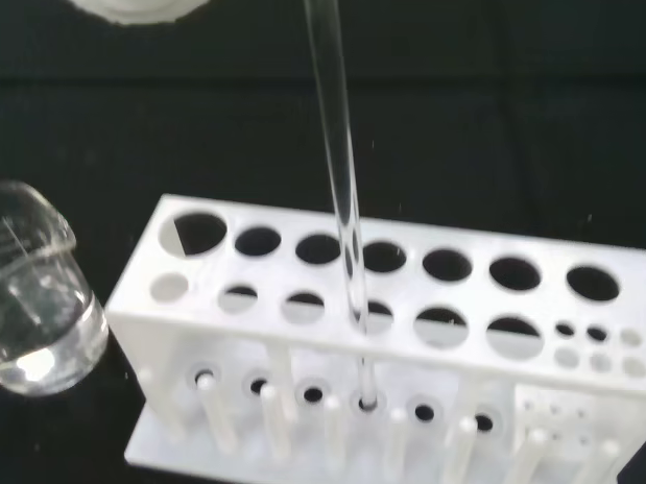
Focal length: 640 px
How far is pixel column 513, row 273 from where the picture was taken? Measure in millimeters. 375
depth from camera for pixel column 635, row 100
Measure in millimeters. 479
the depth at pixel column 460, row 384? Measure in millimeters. 259
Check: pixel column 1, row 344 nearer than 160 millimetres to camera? No.
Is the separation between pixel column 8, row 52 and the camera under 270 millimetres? No.
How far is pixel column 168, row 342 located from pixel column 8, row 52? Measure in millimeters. 357
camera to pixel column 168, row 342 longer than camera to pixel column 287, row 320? Yes.
